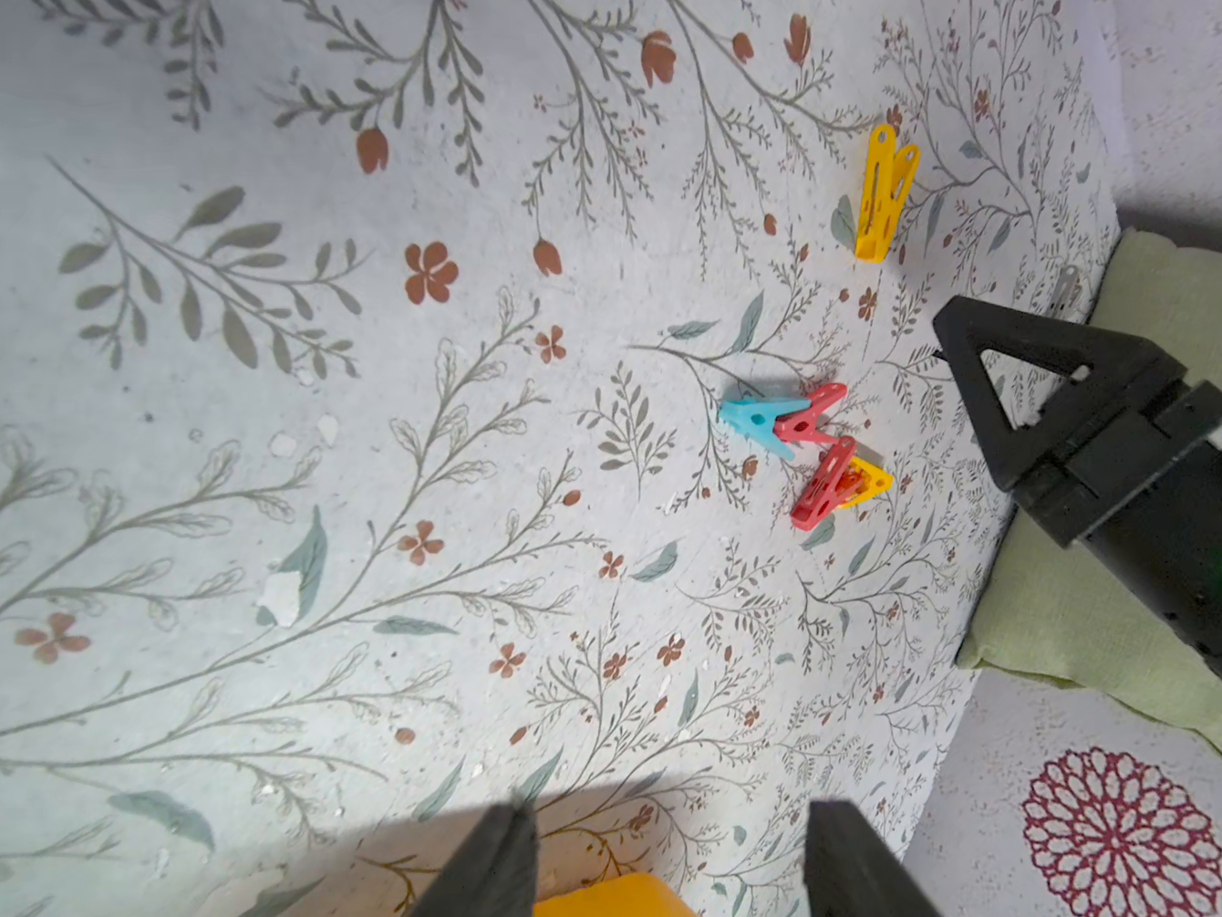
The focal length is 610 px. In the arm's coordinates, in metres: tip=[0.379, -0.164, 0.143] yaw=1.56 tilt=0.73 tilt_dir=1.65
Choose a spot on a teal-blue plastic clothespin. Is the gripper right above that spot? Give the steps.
Teal-blue plastic clothespin: at (750, 415)
Spot straight below the gripper: (388, 520)
Error right in the image ≈ 0.151 m
Error up in the image ≈ 0.003 m
Image right, in the arm's axes = (cos(yaw), sin(yaw)) = (cos(1.56), sin(1.56)) = (0.011, 1.000)
Image up, in the arm's axes = (-sin(yaw), cos(yaw)) = (-1.000, 0.011)
Move = error right × image right + error up × image up = 0.151 × (0.011, 1.000) + 0.003 × (-1.000, 0.011) = (-0.001, 0.151) m
Target = tip + move = (0.379, -0.164) + (-0.001, 0.151) = (0.378, -0.013) m
Length of the move = √((-0.001)² + 0.151²) = 0.151 m
Lined up (within 0.02 m)? 0.151 ≥ 0.02, so no
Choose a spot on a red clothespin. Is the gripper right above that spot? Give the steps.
Red clothespin: at (834, 484)
Spot straight below the gripper: (388, 520)
Error right in the image ≈ 0.223 m
Error up in the image ≈ -0.049 m (measured parallel to the ground, though from here the point appears above the landing spot)
Image right, in the arm's axes = (cos(yaw), sin(yaw)) = (cos(1.56), sin(1.56)) = (0.011, 1.000)
Image up, in the arm's axes = (-sin(yaw), cos(yaw)) = (-1.000, 0.011)
Move = error right × image right + error up × image up = 0.223 × (0.011, 1.000) + (-0.049) × (-1.000, 0.011) = (0.051, 0.222) m
Target = tip + move = (0.379, -0.164) + (0.051, 0.222) = (0.430, 0.058) m
Length of the move = √(0.051² + 0.222²) = 0.228 m
Lined up (within 0.02 m)? 0.228 ≥ 0.02, so no
